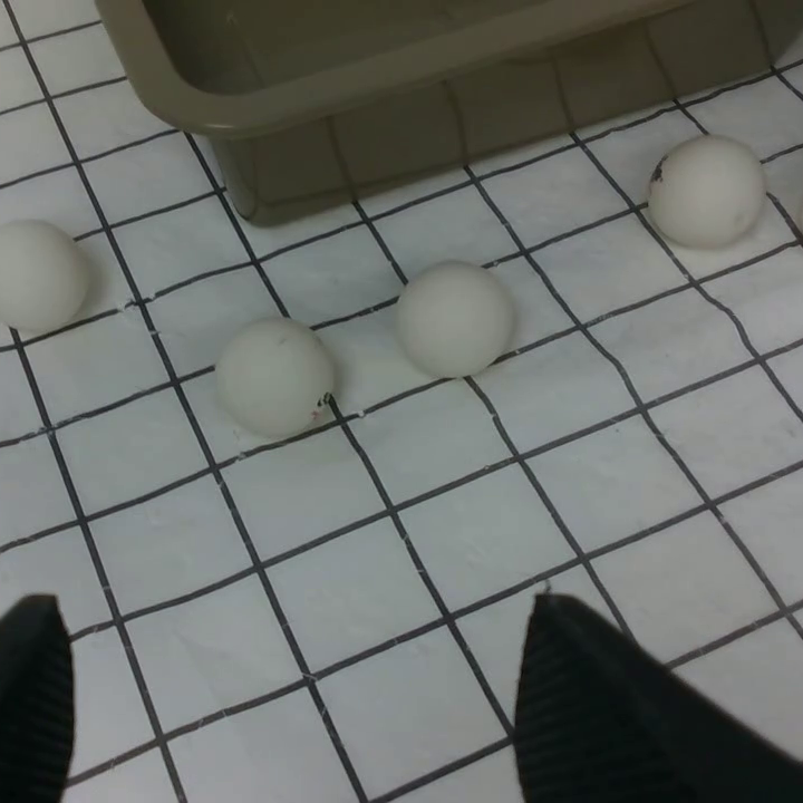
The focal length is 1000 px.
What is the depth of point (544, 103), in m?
0.383
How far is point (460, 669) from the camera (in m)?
0.311
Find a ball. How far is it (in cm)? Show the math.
Position in the image: (454, 302)
Edge pixels: (402, 346), (507, 293)
Span in the image = sqrt((507 - 402)**2 + (346 - 293)**2) = 118 px
True span ~ 4.0 cm
Distance from the camera = focal length * true span / span in the image = 1000 * 4.0 / 118 = 33.9 cm
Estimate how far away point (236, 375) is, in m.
0.334
